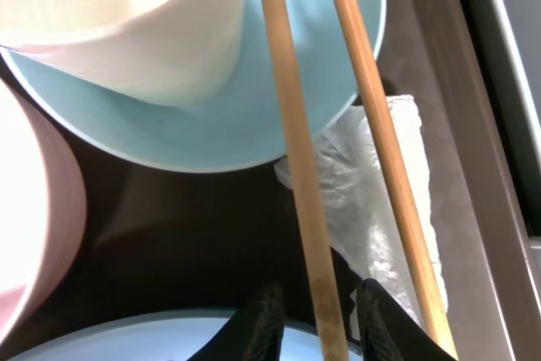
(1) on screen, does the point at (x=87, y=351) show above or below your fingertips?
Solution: Below
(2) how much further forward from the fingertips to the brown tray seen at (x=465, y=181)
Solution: 75 millimeters
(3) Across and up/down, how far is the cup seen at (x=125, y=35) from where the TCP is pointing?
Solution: Left 34 millimeters, up 70 millimeters
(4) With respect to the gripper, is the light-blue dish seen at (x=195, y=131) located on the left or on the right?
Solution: Left
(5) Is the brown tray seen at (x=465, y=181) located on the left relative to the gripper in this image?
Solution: No
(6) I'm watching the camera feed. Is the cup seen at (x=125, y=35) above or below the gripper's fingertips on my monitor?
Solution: Above
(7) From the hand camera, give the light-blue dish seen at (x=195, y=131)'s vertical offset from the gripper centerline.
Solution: Up 31 millimeters
